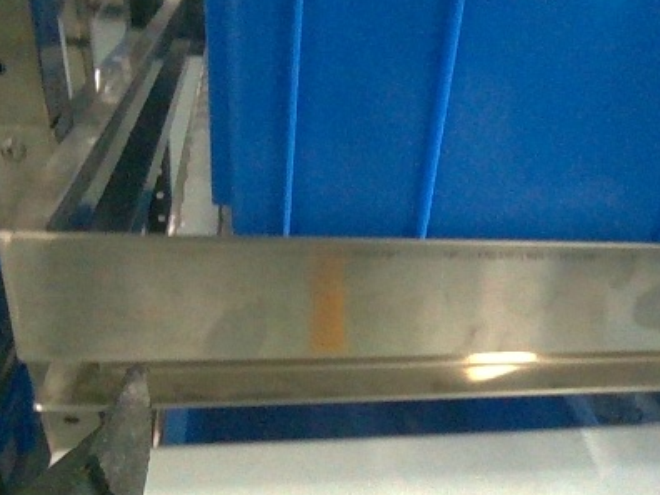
Query: Estimate the distance between the camera and the big blue crate at pixel (510, 64).
Result: 0.293 m
Query: Can you tell how far the steel rail at pixel (477, 310) is from the camera?
Result: 0.339 m
Query: Could you estimate how far pixel (347, 112) is from the camera?
Result: 0.295 m
Query: Between pixel (75, 302) and pixel (232, 475), which is at greater depth?
Result: pixel (232, 475)
Query: Guess how far pixel (159, 485) is from the lens.
Result: 0.398 m
Query: What's the camera depth reading for pixel (550, 152)?
Result: 0.315 m
